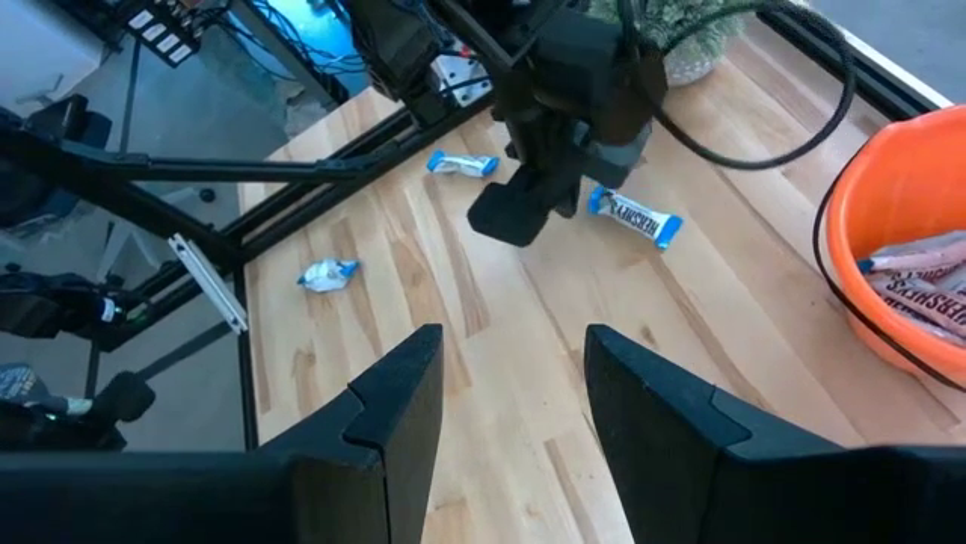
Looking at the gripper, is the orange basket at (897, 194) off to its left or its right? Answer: Right.
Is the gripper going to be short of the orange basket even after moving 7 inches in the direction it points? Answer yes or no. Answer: Yes.
